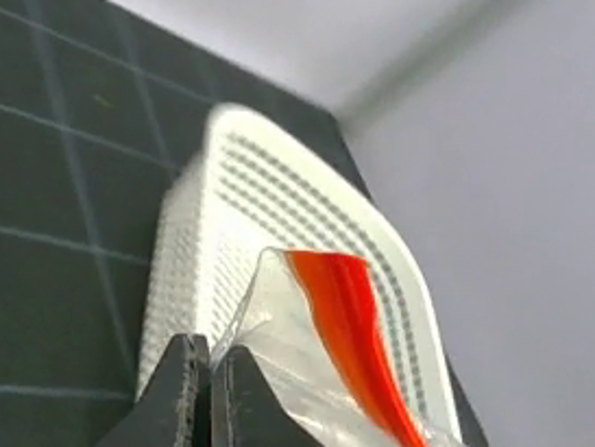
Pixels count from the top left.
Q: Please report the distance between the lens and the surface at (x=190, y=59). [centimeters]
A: about 82.5cm
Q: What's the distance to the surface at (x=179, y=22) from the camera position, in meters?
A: about 0.840m
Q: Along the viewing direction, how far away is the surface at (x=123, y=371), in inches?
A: about 19.9in
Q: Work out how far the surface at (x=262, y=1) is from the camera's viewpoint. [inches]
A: about 34.4in
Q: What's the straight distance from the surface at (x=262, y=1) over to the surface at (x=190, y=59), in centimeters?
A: about 10.7cm
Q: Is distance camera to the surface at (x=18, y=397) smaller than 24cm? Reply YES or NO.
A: NO
